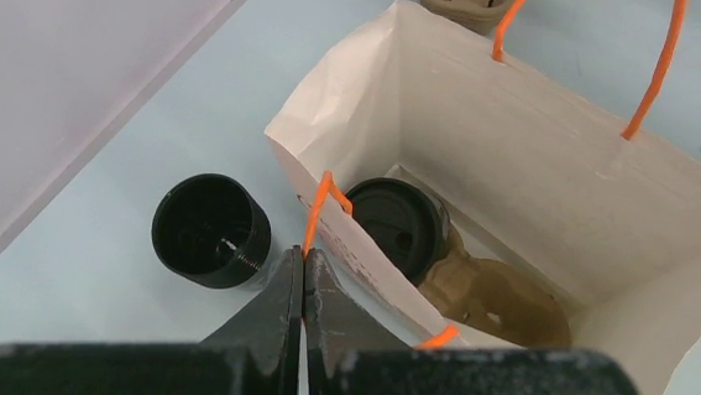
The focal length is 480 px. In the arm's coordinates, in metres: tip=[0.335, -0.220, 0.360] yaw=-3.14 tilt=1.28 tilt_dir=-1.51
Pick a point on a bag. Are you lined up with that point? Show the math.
Bag: pixel (590, 211)
Going straight down, the gripper lands at: (384, 357)
Error right in the image ≈ 0.148 m
Error up in the image ≈ 0.072 m
Image right, in the arm's axes = (cos(yaw), sin(yaw)) = (cos(-3.14), sin(-3.14)) = (-1.000, -0.002)
Image up, in the arm's axes = (-sin(yaw), cos(yaw)) = (0.002, -1.000)
Move = error right × image right + error up × image up = 0.148 × (-1.000, -0.002) + 0.072 × (0.002, -1.000) = (-0.148, -0.072) m
New position = tip + move = (0.335, -0.220) + (-0.148, -0.072) = (0.187, -0.292) m
Distance to move = √((-0.148)² + (-0.072)²) = 0.165 m
Lined up (within 0.02 m)? 0.165 ≥ 0.02, so no
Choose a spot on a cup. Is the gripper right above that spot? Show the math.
Cup: pixel (210, 229)
Going straight down, the gripper lands at: (384, 357)
Error right in the image ≈ -0.152 m
Error up in the image ≈ 0.114 m
Image right, in the arm's axes = (cos(yaw), sin(yaw)) = (cos(-3.14), sin(-3.14)) = (-1.000, -0.002)
Image up, in the arm's axes = (-sin(yaw), cos(yaw)) = (0.002, -1.000)
Move = error right × image right + error up × image up = -0.152 × (-1.000, -0.002) + 0.114 × (0.002, -1.000) = (0.152, -0.114) m
New position = tip + move = (0.335, -0.220) + (0.152, -0.114) = (0.487, -0.334) m
Distance to move = √(0.152² + (-0.114)²) = 0.190 m
Lined up (within 0.02 m)? 0.190 ≥ 0.02, so no
